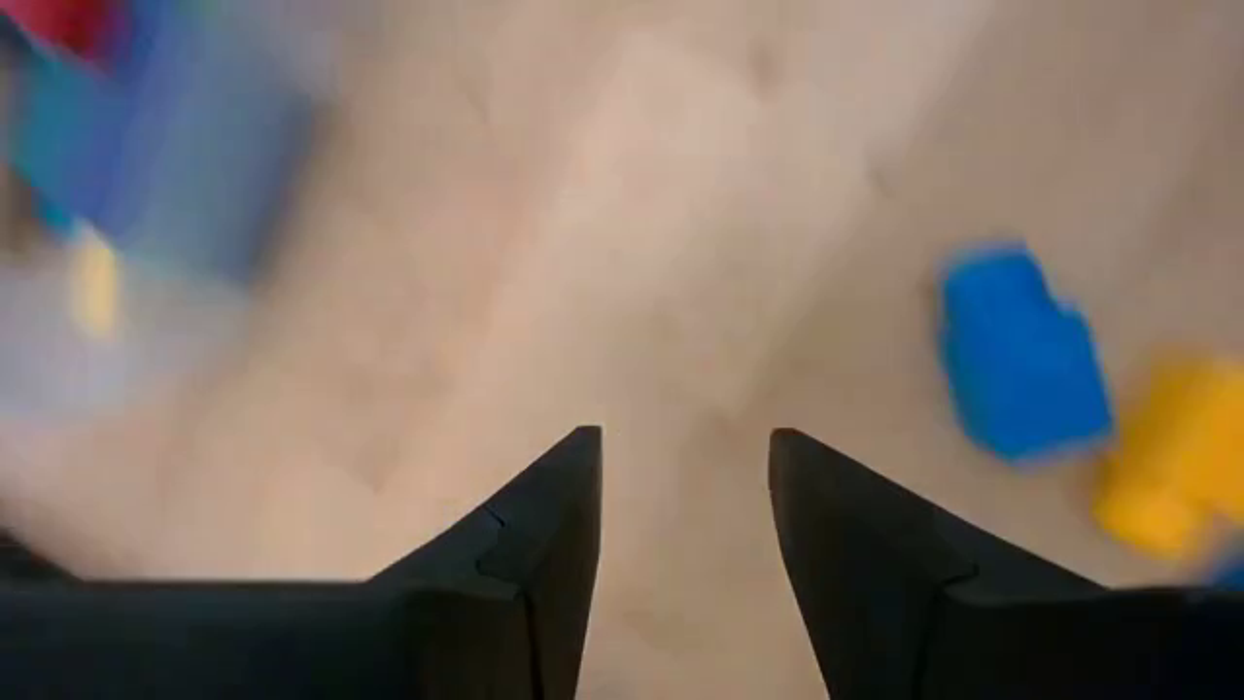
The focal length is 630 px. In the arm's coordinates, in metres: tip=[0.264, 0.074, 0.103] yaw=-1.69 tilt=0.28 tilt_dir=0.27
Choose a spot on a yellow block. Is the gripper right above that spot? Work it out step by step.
Yellow block: pixel (1161, 467)
Where the gripper would land: (691, 381)
Error right in the image ≈ 0.133 m
Error up in the image ≈ -0.019 m
Image right, in the arm's axes = (cos(yaw), sin(yaw)) = (cos(-1.69), sin(-1.69)) = (-0.119, -0.993)
Image up, in the arm's axes = (-sin(yaw), cos(yaw)) = (0.993, -0.119)
Move = error right × image right + error up × image up = 0.133 × (-0.119, -0.993) + (-0.019) × (0.993, -0.119) = (-0.035, -0.130) m
Goal = tip + move = (0.264, 0.074) + (-0.035, -0.130) = (0.229, -0.056) m
Length of the move = √((-0.035)² + (-0.130)²) = 0.135 m
Lined up (within 0.02 m)? 0.135 ≥ 0.02, so no
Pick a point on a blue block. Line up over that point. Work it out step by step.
Blue block: pixel (1021, 370)
Where the gripper would land: (691, 381)
Error right in the image ≈ 0.093 m
Error up in the image ≈ 0.008 m
Image right, in the arm's axes = (cos(yaw), sin(yaw)) = (cos(-1.69), sin(-1.69)) = (-0.119, -0.993)
Image up, in the arm's axes = (-sin(yaw), cos(yaw)) = (0.993, -0.119)
Move = error right × image right + error up × image up = 0.093 × (-0.119, -0.993) + 0.008 × (0.993, -0.119) = (-0.003, -0.093) m
Goal = tip + move = (0.264, 0.074) + (-0.003, -0.093) = (0.261, -0.019) m
Length of the move = √((-0.003)² + (-0.093)²) = 0.093 m
Lined up already (within 0.02 m)? 0.093 ≥ 0.02, so no
